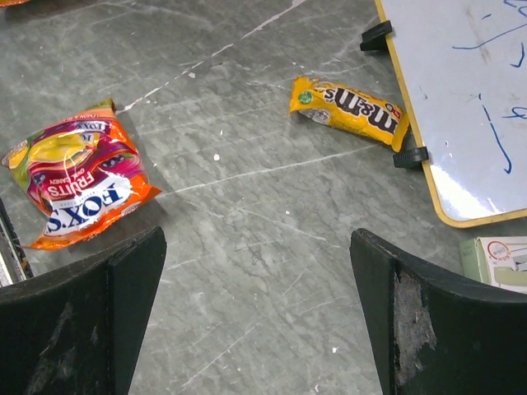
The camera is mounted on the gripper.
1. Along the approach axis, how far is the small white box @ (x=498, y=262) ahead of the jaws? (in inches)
About 1.7 in
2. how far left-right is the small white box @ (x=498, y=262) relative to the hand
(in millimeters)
193 mm to the right
